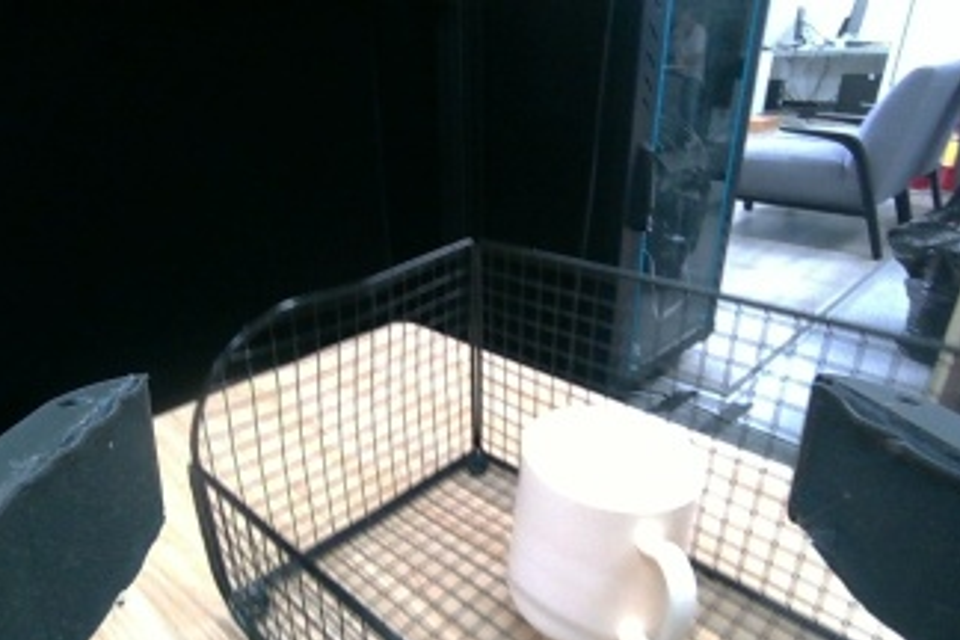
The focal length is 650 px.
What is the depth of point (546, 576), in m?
0.288
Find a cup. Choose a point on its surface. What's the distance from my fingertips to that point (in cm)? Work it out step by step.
Where the fingertips would meet: at (470, 392), depth: about 11.2 cm
Cup: at (602, 576), depth: about 27.0 cm
Forward = object depth - fingertip depth = 27.0 - 11.2 = 15.8 cm
Right of the fingertips: about 6.8 cm
Down from the fingertips: about 8.7 cm
Distance = sqrt(forward^2 + right^2 + down^2) = sqrt(15.8^2 + 6.8^2 + 8.7^2) = 19.3 cm
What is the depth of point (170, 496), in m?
0.442
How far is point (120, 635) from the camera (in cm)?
33.9
